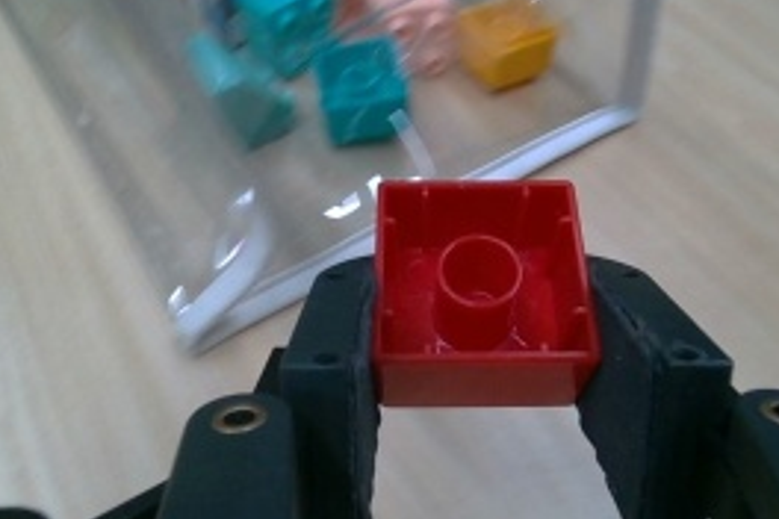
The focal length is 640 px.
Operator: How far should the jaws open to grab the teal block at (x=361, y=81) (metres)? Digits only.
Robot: 0.030
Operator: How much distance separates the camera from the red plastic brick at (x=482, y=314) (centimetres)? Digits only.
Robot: 9.0
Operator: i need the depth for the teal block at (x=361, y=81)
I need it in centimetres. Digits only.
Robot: 23.8
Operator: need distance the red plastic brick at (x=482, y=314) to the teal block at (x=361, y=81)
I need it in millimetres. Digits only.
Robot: 169
